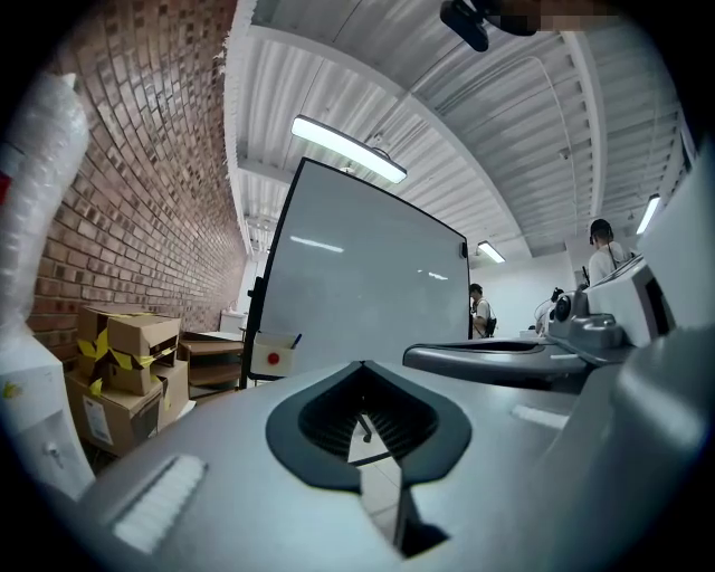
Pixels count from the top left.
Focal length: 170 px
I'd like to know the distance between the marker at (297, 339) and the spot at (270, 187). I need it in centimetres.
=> 275.0
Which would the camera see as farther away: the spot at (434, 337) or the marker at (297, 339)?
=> spot at (434, 337)
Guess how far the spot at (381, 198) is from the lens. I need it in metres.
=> 0.796
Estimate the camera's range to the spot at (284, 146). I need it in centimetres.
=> 162.4
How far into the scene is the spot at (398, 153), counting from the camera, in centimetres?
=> 164.5
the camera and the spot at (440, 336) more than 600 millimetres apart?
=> Yes
